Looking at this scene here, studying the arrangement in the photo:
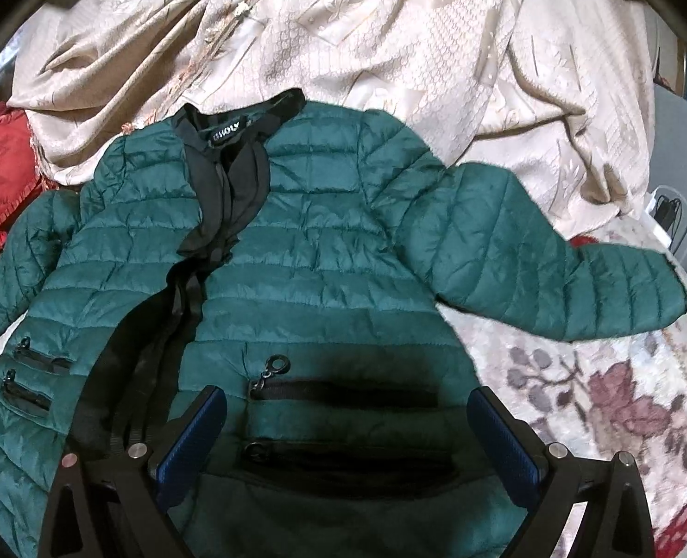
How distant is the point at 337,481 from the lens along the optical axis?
0.106m

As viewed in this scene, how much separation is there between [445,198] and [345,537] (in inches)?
11.22

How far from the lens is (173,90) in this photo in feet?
1.014

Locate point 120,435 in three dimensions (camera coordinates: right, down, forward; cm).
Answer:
(-12.4, 8.2, 10.4)

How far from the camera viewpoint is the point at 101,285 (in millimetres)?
206

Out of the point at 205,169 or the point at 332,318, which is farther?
the point at 205,169

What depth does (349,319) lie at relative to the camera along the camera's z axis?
0.195 m

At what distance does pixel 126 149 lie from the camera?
28.4 centimetres

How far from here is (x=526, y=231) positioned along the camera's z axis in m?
0.264

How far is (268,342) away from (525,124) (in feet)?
1.461

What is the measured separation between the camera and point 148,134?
0.938 ft

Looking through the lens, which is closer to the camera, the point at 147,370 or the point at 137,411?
the point at 137,411

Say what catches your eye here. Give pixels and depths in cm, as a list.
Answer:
- dark green quilted jacket [321, 266]: 25.6 cm
- beige patterned bedspread [386, 62]: 31.7 cm

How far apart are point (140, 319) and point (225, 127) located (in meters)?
0.255

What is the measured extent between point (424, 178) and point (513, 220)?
0.359 ft

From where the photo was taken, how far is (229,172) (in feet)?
0.966

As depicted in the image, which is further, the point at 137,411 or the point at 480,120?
the point at 480,120

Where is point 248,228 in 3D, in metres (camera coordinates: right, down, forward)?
(-0.094, -0.051, 0.273)
